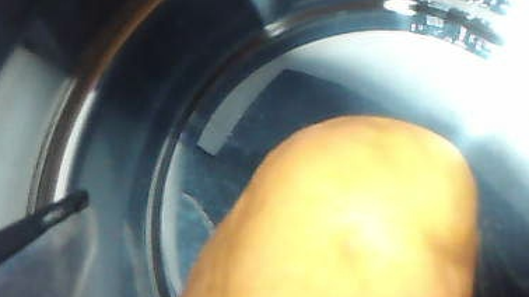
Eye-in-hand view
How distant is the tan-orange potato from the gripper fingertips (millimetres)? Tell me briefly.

My estimate: 35mm.

